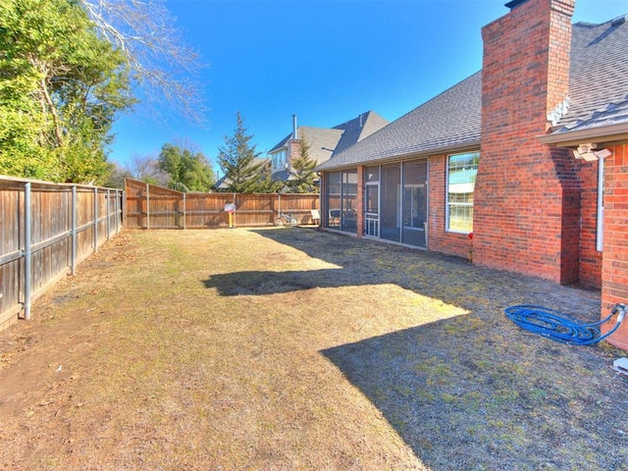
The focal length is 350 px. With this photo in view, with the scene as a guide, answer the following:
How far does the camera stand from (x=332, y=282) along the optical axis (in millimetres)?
6609

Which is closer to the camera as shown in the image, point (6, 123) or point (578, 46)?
point (6, 123)

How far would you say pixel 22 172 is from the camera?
26.8 feet

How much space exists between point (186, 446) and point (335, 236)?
12.1 m

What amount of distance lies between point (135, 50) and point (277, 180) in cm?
1834

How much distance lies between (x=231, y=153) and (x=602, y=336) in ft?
80.0

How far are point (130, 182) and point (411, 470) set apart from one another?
18108mm

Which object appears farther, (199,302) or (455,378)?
(199,302)

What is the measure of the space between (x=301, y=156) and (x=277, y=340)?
23.9 m

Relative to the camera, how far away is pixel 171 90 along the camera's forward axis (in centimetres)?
983

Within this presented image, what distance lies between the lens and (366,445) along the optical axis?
2229mm

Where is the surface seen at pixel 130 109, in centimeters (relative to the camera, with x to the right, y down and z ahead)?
(-899, -616, 1712)

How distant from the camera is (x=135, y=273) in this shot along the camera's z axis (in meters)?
7.47

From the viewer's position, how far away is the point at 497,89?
723 cm

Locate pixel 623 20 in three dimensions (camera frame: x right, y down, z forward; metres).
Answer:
(7.84, -5.45, 8.87)

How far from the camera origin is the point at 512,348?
366 centimetres

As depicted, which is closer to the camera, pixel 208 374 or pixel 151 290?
pixel 208 374

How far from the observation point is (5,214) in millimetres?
4121

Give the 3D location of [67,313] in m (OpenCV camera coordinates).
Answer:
(-3.46, 1.09, 4.91)

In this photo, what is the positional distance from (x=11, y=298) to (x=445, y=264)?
7.69 metres

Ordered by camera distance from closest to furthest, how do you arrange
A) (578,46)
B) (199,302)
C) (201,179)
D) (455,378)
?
(455,378) < (199,302) < (578,46) < (201,179)

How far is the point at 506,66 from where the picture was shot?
708 cm

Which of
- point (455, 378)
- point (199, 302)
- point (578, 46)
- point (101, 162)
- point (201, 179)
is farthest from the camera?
point (201, 179)
